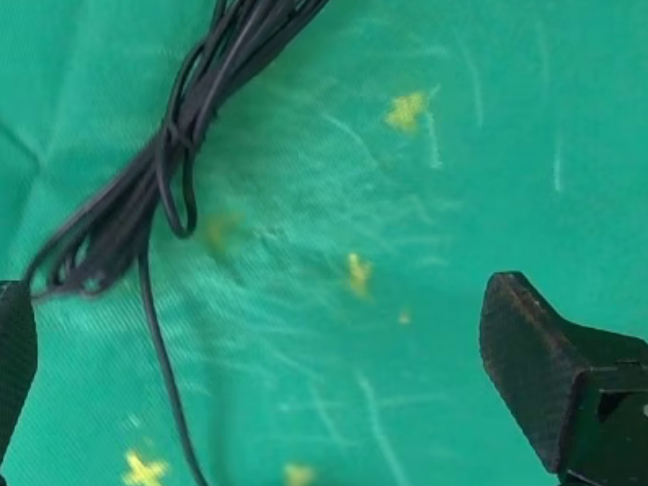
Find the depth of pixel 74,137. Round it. about 20 cm
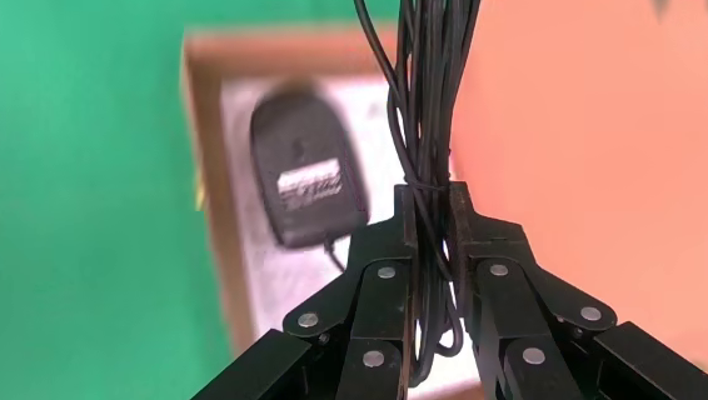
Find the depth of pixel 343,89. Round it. about 35 cm
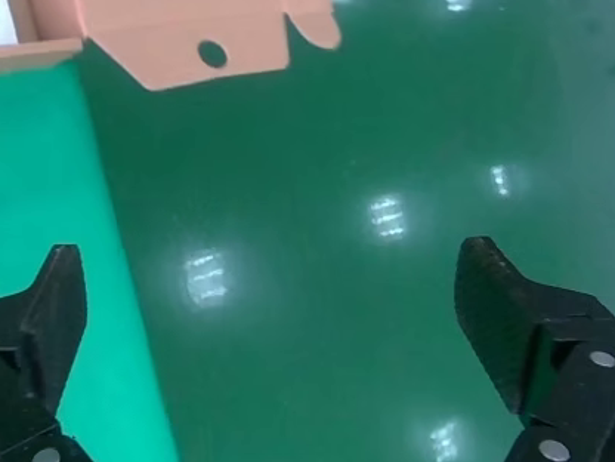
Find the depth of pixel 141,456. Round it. about 45 cm
